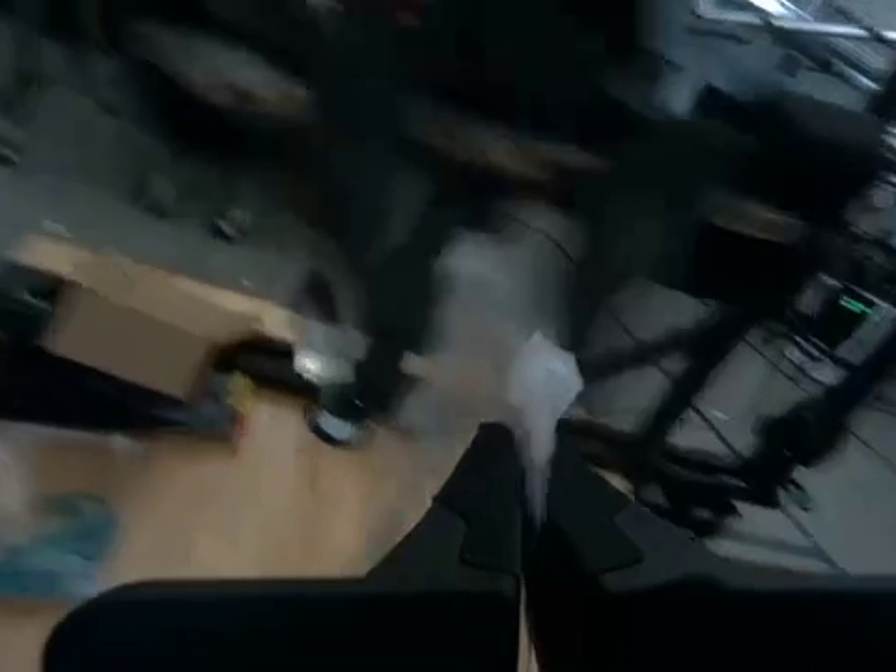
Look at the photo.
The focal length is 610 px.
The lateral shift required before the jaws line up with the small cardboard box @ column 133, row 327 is 9.8 in left.
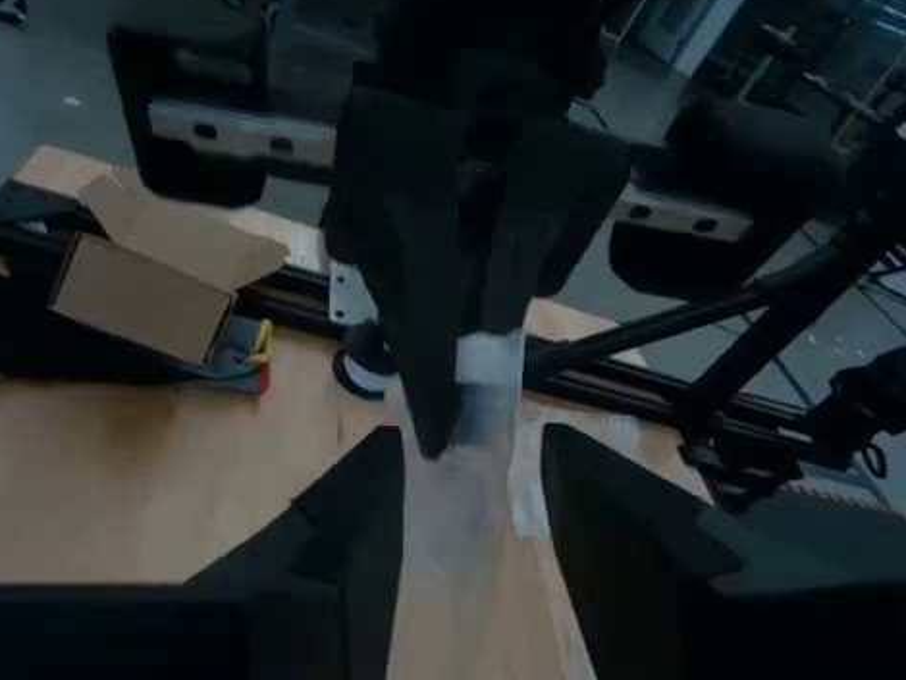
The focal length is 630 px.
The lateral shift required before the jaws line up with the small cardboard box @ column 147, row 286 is 7.4 in left.
